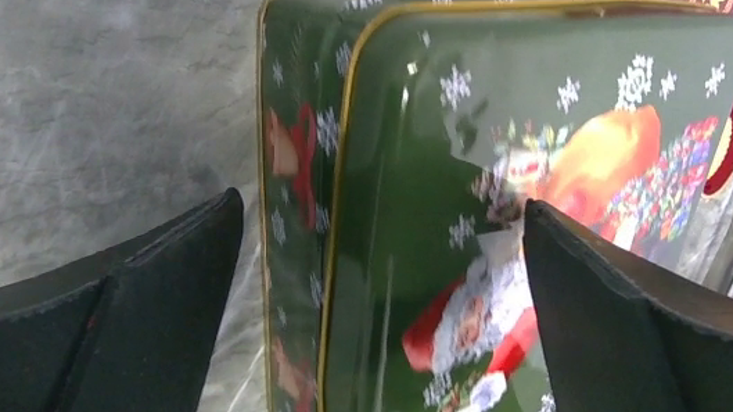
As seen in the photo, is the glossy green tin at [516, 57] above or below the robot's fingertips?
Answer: above
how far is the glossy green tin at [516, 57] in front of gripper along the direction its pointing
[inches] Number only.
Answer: 0.7
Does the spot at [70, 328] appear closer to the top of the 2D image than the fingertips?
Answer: no
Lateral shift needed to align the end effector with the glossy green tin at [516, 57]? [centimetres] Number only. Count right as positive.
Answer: 3.3
